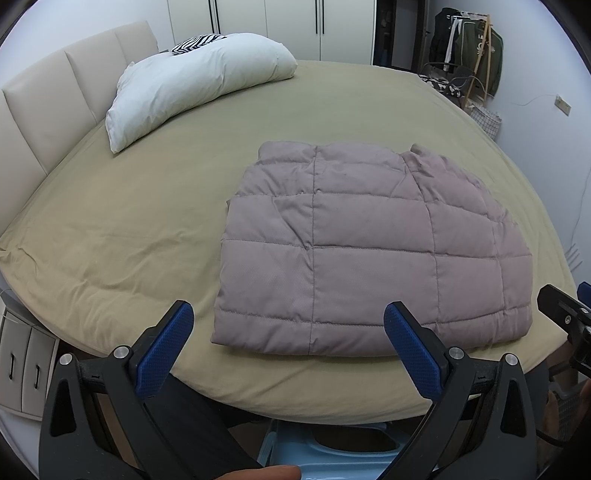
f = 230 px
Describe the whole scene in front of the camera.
A wide-angle view shows a bedroom with a large bed, a padded headboard and a folded quilted item lying on the sheet. A white pillow rests near the headboard, with pale cabinets and hanging clothes in the background. Black gripper fingers with blue pads reach in from the bottom of the view.
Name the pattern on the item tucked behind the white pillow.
Black and white zebra-like stripes
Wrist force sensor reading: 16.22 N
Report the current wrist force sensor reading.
16.22 N
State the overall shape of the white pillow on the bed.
It is a plump, elongated rectangle with rounded sides.
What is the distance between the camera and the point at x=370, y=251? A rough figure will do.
~22 cm.
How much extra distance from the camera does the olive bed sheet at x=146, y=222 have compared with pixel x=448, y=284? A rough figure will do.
~16 cm.
